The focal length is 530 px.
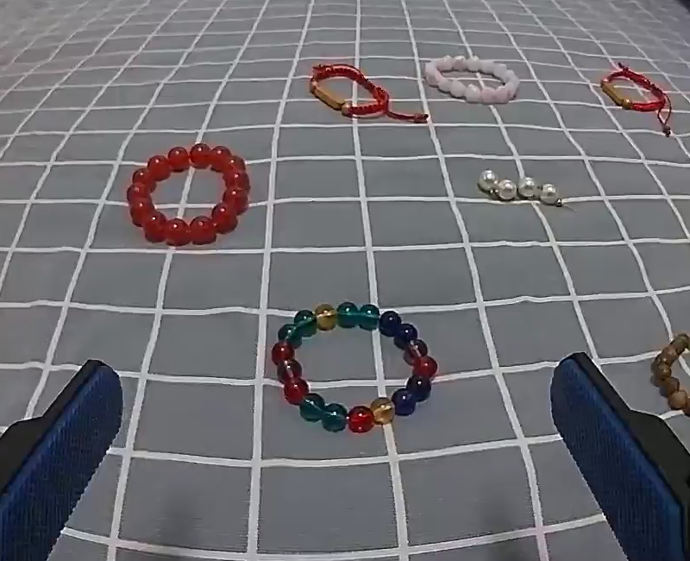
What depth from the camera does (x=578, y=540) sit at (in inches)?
6.42

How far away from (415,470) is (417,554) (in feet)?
0.11

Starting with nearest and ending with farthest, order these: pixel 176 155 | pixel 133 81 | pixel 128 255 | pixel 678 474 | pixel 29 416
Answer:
pixel 678 474 < pixel 29 416 < pixel 128 255 < pixel 176 155 < pixel 133 81

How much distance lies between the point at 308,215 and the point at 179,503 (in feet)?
0.53

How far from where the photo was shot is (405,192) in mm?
295

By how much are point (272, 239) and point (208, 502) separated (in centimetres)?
13.8

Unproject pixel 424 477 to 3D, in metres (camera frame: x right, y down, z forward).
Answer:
(0.029, 0.073, 0.185)

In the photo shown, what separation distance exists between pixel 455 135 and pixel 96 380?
11.35 inches

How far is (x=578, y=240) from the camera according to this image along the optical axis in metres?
0.27

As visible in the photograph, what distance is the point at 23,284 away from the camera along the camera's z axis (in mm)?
246

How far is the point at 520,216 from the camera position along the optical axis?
28.4 centimetres

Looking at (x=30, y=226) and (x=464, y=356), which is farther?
(x=30, y=226)

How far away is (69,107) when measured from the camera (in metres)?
0.36

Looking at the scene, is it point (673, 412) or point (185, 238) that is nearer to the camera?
point (673, 412)

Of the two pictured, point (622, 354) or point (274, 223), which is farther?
point (274, 223)

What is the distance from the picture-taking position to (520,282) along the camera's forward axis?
253 mm

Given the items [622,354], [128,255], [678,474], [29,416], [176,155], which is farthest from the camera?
[176,155]

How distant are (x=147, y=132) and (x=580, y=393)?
31.8 cm

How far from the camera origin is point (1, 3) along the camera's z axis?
0.59 m

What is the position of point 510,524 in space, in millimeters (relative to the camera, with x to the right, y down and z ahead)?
(59, 88, 170)

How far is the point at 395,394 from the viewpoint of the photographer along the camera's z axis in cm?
20.7

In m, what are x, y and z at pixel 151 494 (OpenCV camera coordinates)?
(-0.070, 0.080, 0.176)

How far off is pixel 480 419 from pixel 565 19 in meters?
0.51
